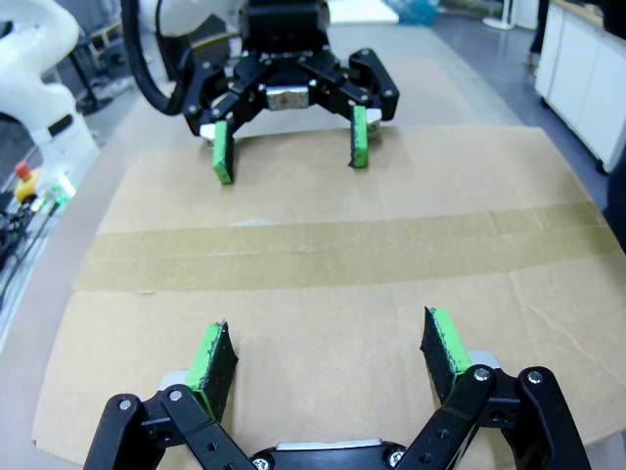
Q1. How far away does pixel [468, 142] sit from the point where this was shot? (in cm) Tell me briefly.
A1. The distance from the camera to pixel [468, 142] is 34.2 centimeters.

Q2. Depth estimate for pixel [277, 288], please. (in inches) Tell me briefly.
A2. From the viewpoint of this photo, pixel [277, 288] is 9.7 inches away.

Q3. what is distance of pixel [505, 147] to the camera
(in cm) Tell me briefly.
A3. The depth of pixel [505, 147] is 33.2 centimeters.

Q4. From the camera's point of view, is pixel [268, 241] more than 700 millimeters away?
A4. no

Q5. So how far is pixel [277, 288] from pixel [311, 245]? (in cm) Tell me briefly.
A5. A straight line from pixel [277, 288] to pixel [311, 245] would be 4.3 centimeters long.

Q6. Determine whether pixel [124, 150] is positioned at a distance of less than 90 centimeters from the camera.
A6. yes

